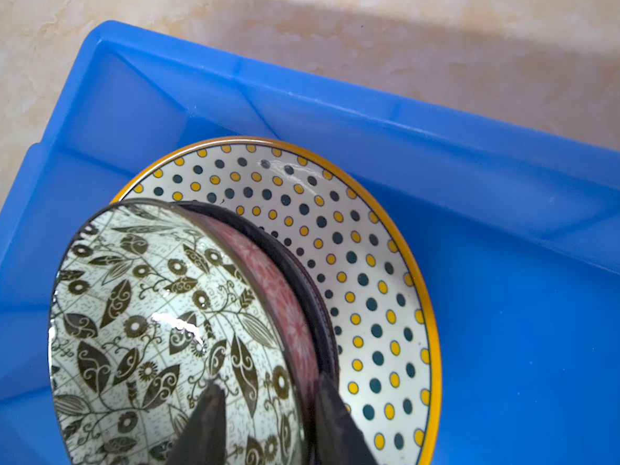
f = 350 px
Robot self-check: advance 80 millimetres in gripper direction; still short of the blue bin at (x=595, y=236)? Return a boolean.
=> false
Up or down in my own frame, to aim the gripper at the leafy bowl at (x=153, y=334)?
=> down
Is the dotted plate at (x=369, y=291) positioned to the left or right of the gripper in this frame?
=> right
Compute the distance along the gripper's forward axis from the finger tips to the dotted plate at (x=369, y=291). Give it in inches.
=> ~3.2 inches
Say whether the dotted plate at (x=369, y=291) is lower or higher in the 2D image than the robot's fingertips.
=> higher
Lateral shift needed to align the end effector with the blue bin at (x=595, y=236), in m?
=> right by 0.136 metres
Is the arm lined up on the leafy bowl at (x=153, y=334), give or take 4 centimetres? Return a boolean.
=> false
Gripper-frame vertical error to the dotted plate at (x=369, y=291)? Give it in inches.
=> down by 1.4 inches
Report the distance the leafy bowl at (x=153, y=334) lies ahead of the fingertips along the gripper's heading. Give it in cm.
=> ~5.5 centimetres
